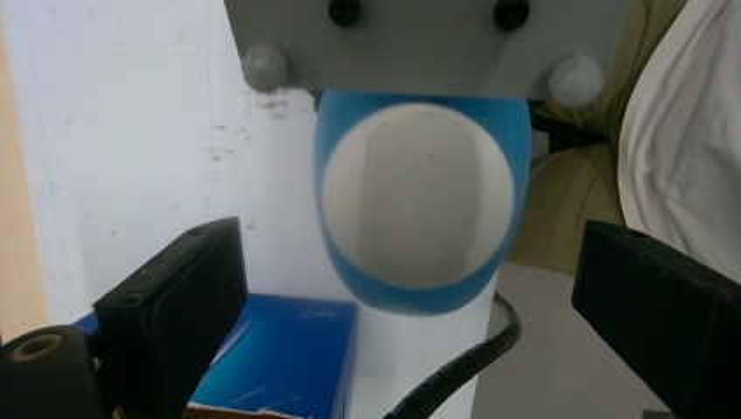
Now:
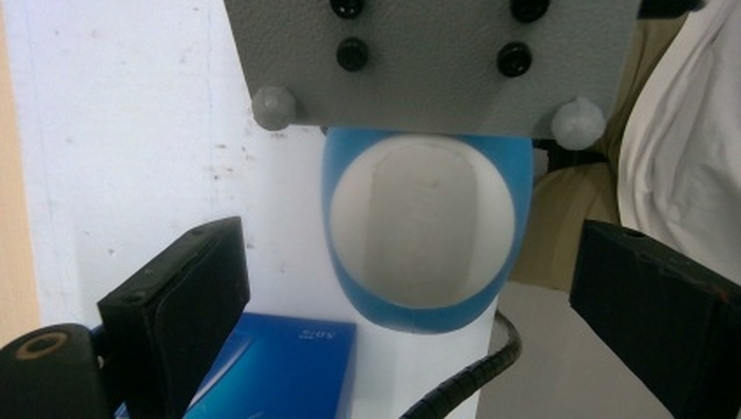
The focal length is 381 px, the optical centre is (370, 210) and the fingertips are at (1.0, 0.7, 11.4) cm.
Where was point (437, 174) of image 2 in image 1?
[434, 145]
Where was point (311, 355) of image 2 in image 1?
[312, 334]
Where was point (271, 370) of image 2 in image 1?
[273, 349]
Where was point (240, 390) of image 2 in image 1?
[242, 367]
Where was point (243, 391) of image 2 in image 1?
[246, 369]
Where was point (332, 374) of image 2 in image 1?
[333, 352]
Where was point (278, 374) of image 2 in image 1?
[280, 352]
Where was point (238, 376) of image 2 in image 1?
[240, 354]
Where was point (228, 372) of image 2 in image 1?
[231, 349]
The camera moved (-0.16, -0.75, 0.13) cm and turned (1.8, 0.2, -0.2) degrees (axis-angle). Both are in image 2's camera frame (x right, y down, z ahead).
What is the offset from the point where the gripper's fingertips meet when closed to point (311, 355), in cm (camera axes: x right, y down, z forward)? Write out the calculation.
Same point in image 1: (312, 334)
Lens distortion: small
Corrected for the turn = (312, 334) rotated by (-1.8, -0.2, 0.2) degrees = (310, 347)
Disparity in y = 347 - 355 = -8 px, too small to triangulate
Depth ~ 34.3 cm
Right of the camera = (x - centre x) * depth / focal length = (311 - 370) * 34.3 / 381 = -5.3 cm
Down from the camera = (y - centre y) * depth / focal length = (355 - 210) * 34.3 / 381 = 13.1 cm
Offset = (right, down, depth) - fingertips = (-5.3, 13.1, 34.3) - (1.0, 0.7, 11.4) = (-6.3, 12.4, 22.9) cm
Between the fingers? no
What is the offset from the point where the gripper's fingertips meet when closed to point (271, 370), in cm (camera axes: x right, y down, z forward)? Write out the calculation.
Same point in image 1: (273, 349)
Lens distortion: small
Corrected for the turn = (273, 349) rotated by (-1.8, -0.2, 0.2) degrees = (270, 363)
Disparity in y = 363 - 370 = -7 px, too small to triangulate
Depth ~ 31.9 cm
Right of the camera ~ -8.4 cm
Down from the camera ~ 13.6 cm
Offset = (right, down, depth) - fingertips = (-8.4, 13.6, 31.9) - (1.0, 0.7, 11.4) = (-9.4, 12.9, 20.5) cm
Between the fingers? no
